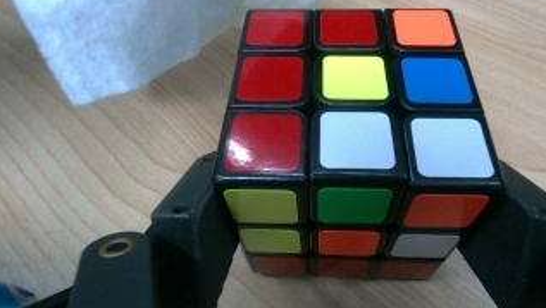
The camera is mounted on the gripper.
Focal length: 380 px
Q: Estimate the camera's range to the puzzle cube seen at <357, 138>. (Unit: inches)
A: Approx. 2.6in.
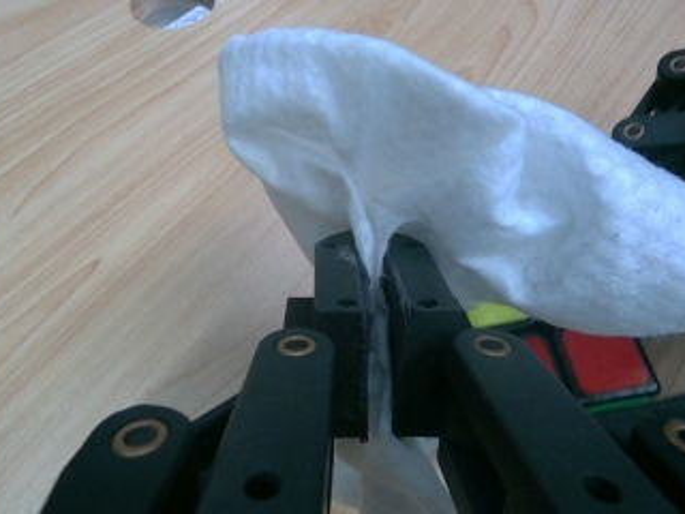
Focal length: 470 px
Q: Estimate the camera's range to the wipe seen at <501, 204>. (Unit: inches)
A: Approx. 3.3in.
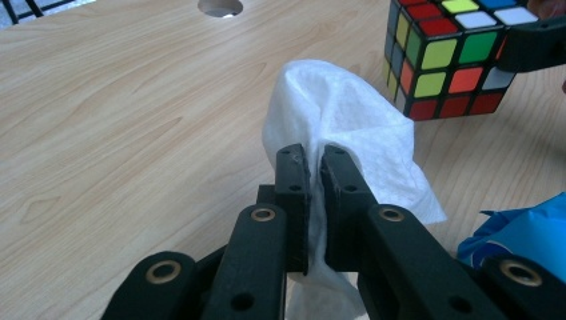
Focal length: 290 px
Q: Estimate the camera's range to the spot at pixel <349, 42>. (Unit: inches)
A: Approx. 12.2in.
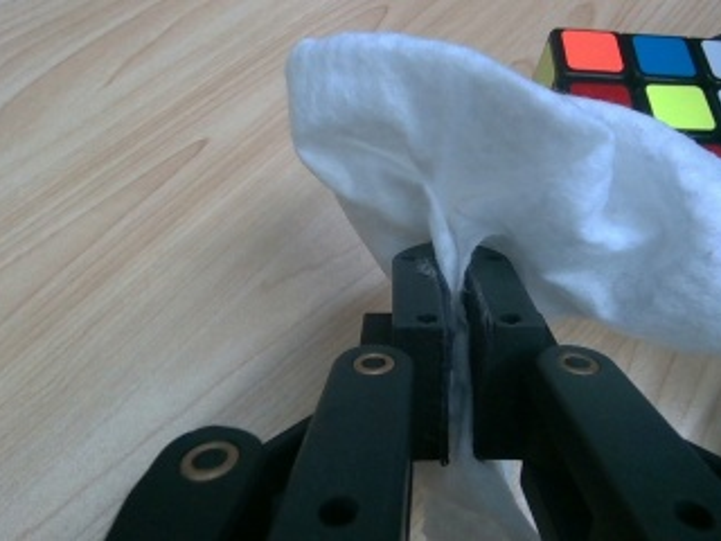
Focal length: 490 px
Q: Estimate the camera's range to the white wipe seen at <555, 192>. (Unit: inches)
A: Approx. 3.2in.
